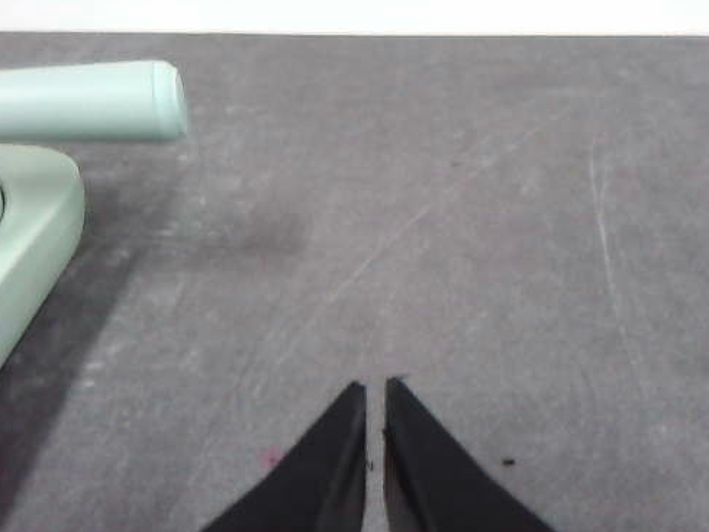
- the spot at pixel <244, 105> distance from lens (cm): 52.8
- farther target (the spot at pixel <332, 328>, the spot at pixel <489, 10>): spot at pixel <489, 10>
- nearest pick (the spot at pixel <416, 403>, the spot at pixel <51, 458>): spot at pixel <416, 403>
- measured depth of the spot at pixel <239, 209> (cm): 39.8
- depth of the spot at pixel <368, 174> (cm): 43.4
